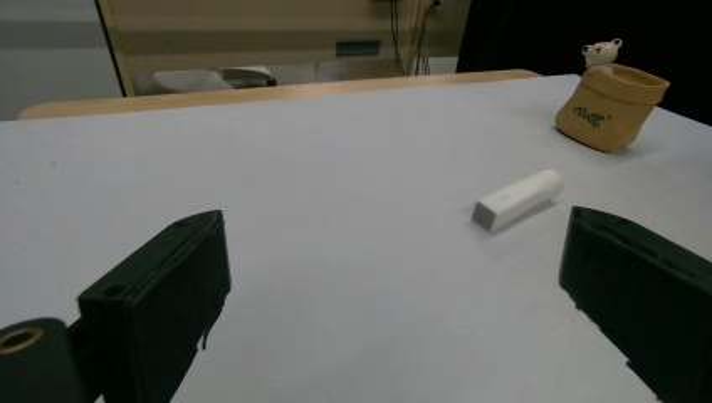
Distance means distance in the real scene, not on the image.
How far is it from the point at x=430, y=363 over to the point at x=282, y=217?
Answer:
About 13.7 centimeters
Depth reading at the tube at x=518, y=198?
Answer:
About 27.2 centimeters
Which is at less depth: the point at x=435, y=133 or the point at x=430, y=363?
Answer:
The point at x=430, y=363
